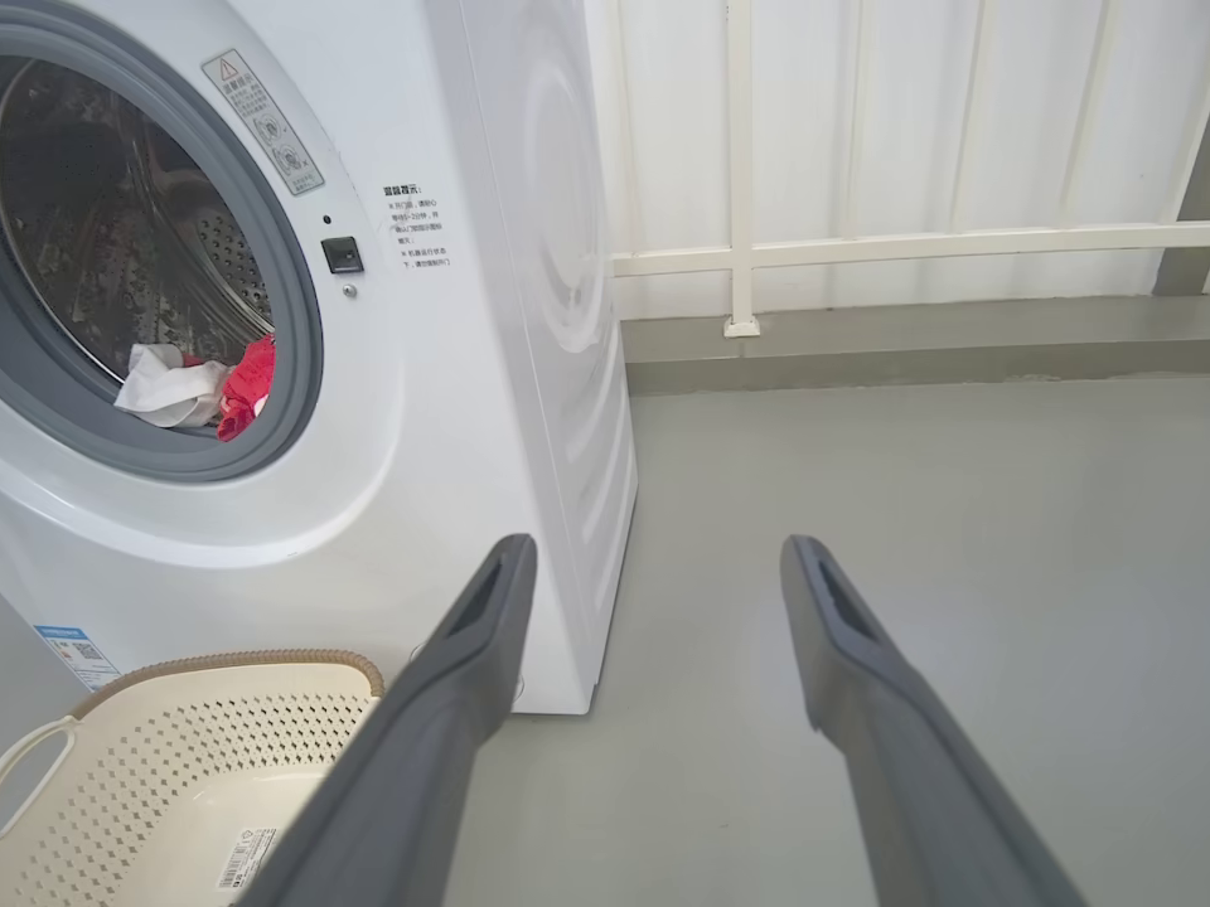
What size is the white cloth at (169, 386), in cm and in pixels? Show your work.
Real size: about 7.5 cm
Edges: (128, 374), (218, 402)
Size in pixels = sqrt((218 - 128)^2 + (402 - 374)^2) = 94 px
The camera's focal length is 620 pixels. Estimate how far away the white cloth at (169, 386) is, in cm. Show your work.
Distance = focal length * real size / size in pixels = 620 * 7.5 / 94 = 49.5 cm
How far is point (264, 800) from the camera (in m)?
0.536
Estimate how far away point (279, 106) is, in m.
0.325
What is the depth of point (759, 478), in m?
0.862
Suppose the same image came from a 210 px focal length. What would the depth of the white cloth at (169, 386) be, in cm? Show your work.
Distance = focal length * real size / size in pixels = 210 * 7.5 / 94 = 16.8 cm
